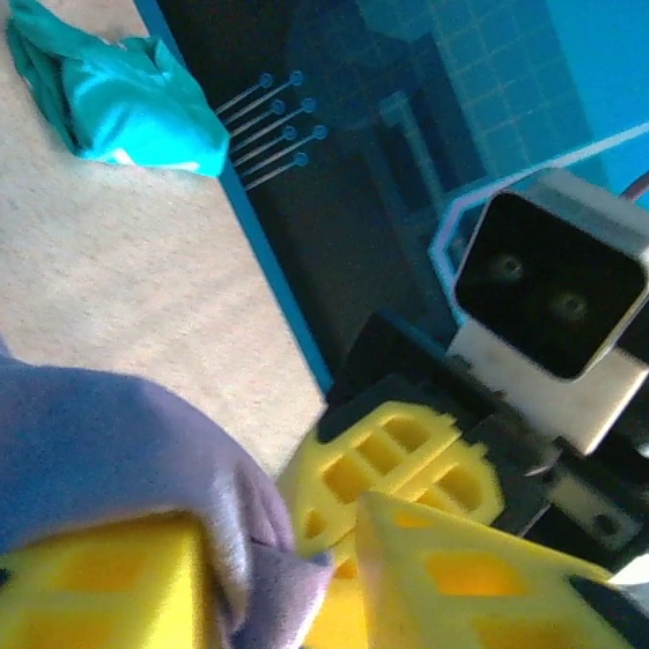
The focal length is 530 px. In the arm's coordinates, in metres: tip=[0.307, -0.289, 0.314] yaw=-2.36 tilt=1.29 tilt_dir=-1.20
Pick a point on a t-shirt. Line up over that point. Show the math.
T-shirt: pixel (22, 446)
Where the gripper would land: (247, 523)
Gap right in the picture ≈ -0.038 m
Gap up in the picture ≈ 0.006 m
Picture right, in the arm's axes = (cos(yaw), sin(yaw)) = (cos(-2.36), sin(-2.36)) = (-0.710, -0.704)
Picture up, in the arm's axes = (-sin(yaw), cos(yaw)) = (0.704, -0.710)
Move = gap right × picture right + gap up × picture up = -0.038 × (-0.710, -0.704) + 0.006 × (0.704, -0.710) = (0.031, 0.022) m
Goal = tip + move = (0.307, -0.289) + (0.031, 0.022) = (0.338, -0.267) m
Length of the move = √(0.031² + 0.022²) = 0.038 m
Lined up before moving (within 0.02 m)? 0.038 ≥ 0.02, so no
